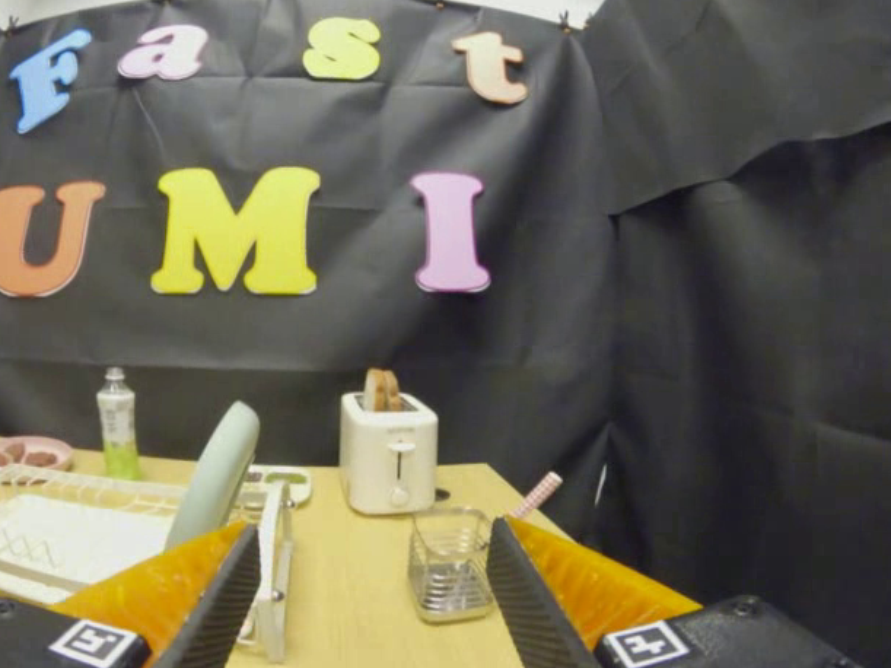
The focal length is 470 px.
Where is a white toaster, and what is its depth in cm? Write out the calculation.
Position in the image: (388, 451)
Endpoints: (340, 449), (438, 451)
Size in pixels = √((438 − 340)² + (451 − 449)²) = 98 px
Actual size ≈ 13.9 cm
Distance = focal length × actual size ÷ size in pixels = 470 × 13.9 ÷ 98 = 66.7 cm
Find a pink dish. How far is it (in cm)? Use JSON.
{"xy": [19, 452], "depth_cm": 65.3}
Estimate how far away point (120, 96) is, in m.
0.850
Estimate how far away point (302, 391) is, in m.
0.954
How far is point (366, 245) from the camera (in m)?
0.979
